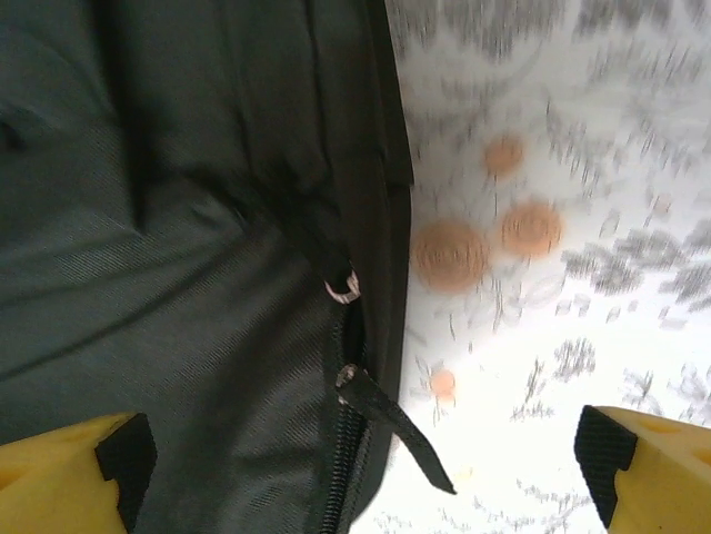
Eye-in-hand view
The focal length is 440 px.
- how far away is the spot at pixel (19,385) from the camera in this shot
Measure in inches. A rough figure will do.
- The spot at pixel (19,385) sits about 8 inches away.
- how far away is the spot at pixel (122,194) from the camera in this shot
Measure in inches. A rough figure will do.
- The spot at pixel (122,194) sits about 6 inches away.
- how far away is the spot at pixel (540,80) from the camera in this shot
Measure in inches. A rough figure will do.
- The spot at pixel (540,80) sits about 8 inches away.
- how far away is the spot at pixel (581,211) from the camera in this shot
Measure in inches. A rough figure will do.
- The spot at pixel (581,211) sits about 8 inches away.
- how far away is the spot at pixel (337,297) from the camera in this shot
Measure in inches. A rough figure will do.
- The spot at pixel (337,297) sits about 5 inches away.
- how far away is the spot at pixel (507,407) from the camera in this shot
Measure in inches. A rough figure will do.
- The spot at pixel (507,407) sits about 8 inches away.
